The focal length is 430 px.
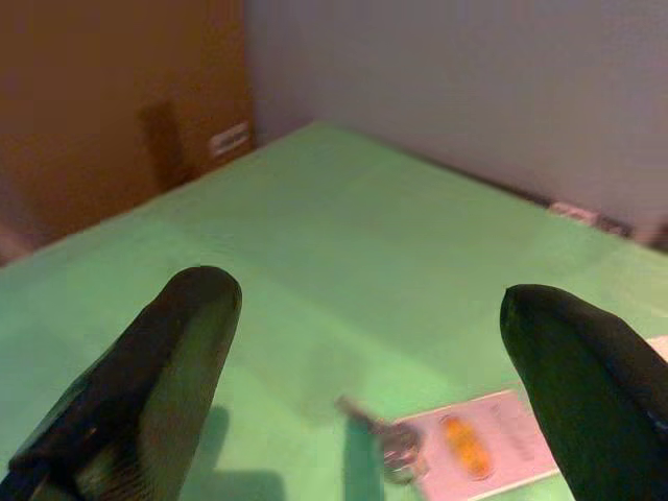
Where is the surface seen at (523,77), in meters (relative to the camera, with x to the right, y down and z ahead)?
(0.171, -0.161, 0.392)

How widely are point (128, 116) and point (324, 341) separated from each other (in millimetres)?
328

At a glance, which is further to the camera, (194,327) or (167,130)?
(167,130)

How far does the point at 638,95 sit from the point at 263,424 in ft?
1.274

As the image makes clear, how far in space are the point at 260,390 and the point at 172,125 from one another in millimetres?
355

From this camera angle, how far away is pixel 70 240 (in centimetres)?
35.9

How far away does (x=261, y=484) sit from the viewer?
216mm

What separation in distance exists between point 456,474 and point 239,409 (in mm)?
125

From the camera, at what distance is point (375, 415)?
9.63 inches

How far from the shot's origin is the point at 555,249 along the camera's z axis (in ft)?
1.213

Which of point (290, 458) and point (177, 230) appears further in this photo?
point (177, 230)

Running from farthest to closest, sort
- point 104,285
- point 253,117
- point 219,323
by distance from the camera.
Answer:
point 253,117, point 104,285, point 219,323

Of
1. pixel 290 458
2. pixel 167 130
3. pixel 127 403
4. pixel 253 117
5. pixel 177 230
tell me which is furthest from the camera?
pixel 253 117

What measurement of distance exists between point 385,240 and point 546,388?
289mm

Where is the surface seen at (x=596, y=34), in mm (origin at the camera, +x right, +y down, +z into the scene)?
(211, -178, 345)

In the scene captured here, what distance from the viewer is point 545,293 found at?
0.089 m

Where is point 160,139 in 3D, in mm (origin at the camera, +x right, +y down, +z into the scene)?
(-203, -126, 476)

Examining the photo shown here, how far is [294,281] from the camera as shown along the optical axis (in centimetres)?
32.7

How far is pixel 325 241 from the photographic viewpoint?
365 millimetres

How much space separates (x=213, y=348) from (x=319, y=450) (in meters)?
0.170

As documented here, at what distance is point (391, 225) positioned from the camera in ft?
1.265

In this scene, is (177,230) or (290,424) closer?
(290,424)

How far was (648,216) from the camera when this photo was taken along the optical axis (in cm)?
39.9
